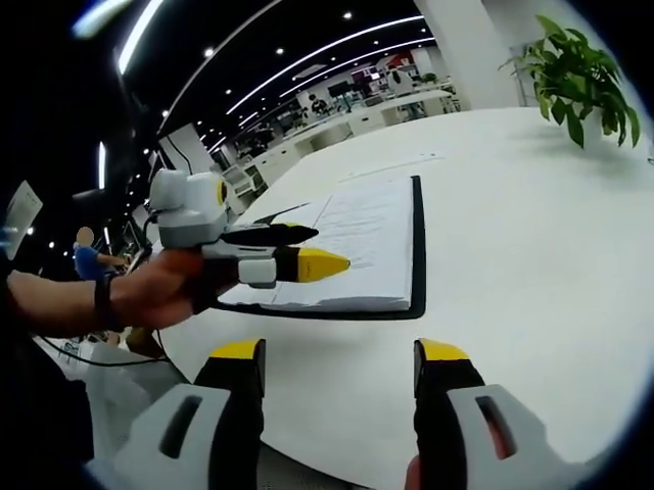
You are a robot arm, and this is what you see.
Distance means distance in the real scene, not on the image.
The straight-line distance between the spot at pixel (246, 123) and the spot at pixel (327, 385) is 20 ft.
A straight line from the spot at pixel (359, 81) to the spot at pixel (202, 347) would be 18 ft long.
Going straight from the spot at pixel (289, 125) to the spot at pixel (296, 323) covers 19 ft.
Between the spot at pixel (296, 323) and the spot at pixel (326, 138), the one closer to the camera is the spot at pixel (296, 323).
Checking the spot at pixel (359, 81) against the spot at pixel (289, 125), the farther from the camera turns out to be the spot at pixel (289, 125).
